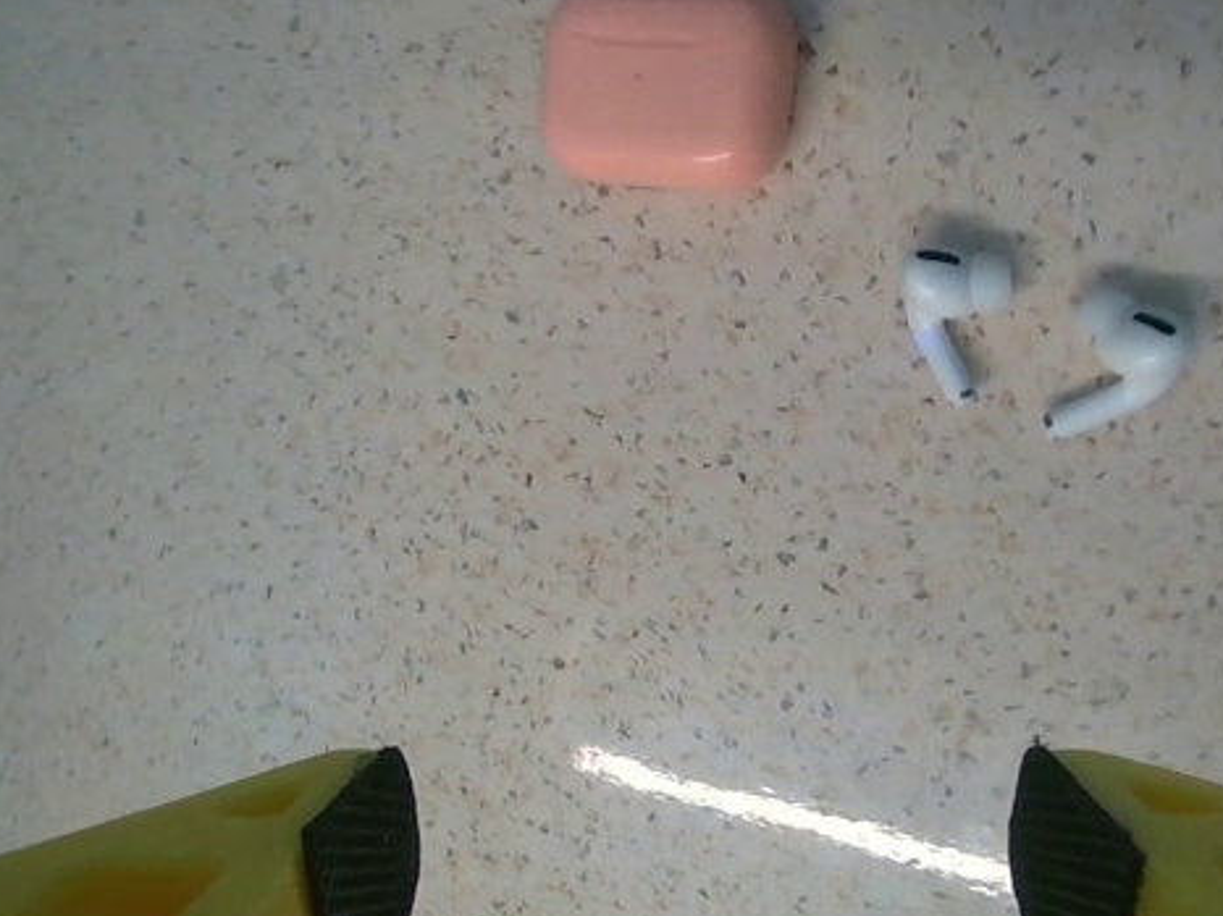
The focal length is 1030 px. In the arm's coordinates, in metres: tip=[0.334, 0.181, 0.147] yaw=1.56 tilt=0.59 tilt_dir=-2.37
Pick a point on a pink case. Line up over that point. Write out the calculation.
Pink case: pixel (670, 80)
Going straight down, the gripper lands at: (983, 549)
Error right in the picture: about -0.061 m
Error up in the picture: about 0.099 m
Picture right, in the arm's axes = (cos(yaw), sin(yaw)) = (cos(1.56), sin(1.56)) = (0.011, 1.000)
Picture up, in the arm's axes = (-sin(yaw), cos(yaw)) = (-1.000, 0.011)
Move = error right * picture right + error up * picture up = -0.061 * (0.011, 1.000) + 0.099 * (-1.000, 0.011) = (-0.100, -0.060) m
Target = tip + move = (0.334, 0.181) + (-0.100, -0.060) = (0.234, 0.121) m
Distance to move = sqrt((-0.100)^2 + (-0.060)^2) = 0.117 m
Lined up already (within 0.02 m)? 0.117 >= 0.02, so no
